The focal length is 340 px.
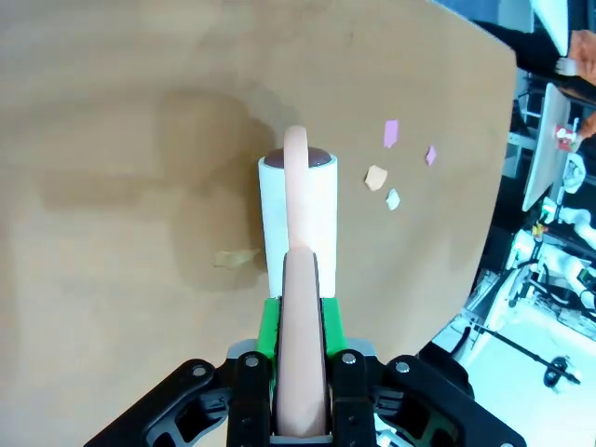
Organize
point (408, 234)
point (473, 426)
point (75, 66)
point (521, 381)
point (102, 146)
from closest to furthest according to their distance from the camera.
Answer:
point (473, 426), point (75, 66), point (102, 146), point (408, 234), point (521, 381)

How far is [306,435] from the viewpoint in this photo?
0.091 metres

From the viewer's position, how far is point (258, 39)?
0.589 ft

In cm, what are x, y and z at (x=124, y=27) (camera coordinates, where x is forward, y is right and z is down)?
(13.1, -8.6, -10.0)

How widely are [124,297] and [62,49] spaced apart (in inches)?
5.62

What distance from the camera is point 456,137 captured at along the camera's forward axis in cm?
39.4

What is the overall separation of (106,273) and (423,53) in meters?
0.328

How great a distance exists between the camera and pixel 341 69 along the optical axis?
0.229m

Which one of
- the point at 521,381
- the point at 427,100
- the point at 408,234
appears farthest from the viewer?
the point at 521,381

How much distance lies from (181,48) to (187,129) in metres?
0.045

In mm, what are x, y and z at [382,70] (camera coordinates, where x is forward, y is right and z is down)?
(259, 72, -134)

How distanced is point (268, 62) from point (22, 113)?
143 mm

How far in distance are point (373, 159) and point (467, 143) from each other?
222 millimetres

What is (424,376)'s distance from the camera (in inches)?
3.99

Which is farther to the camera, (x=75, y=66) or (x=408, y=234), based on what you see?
(x=408, y=234)

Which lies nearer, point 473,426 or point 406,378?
point 473,426

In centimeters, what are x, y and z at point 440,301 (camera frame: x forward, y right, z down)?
(58.2, 26.7, 13.5)

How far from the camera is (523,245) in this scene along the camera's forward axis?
1.410 m

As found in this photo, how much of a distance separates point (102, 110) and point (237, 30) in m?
0.087

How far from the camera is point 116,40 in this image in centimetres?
13.1

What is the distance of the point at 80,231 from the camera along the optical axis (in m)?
0.153

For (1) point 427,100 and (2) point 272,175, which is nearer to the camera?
(2) point 272,175

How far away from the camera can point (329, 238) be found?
19.5 centimetres
